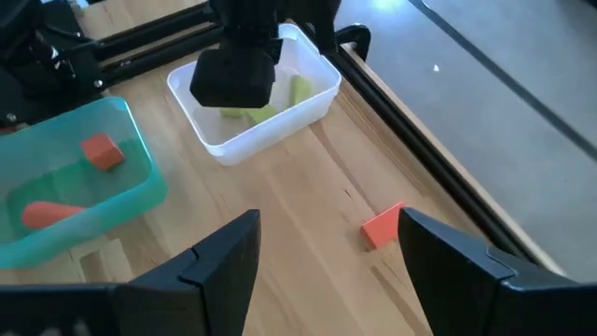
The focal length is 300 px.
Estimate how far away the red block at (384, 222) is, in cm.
32.9
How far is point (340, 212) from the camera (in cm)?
36.8
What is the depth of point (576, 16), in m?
1.865
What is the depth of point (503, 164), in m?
1.392
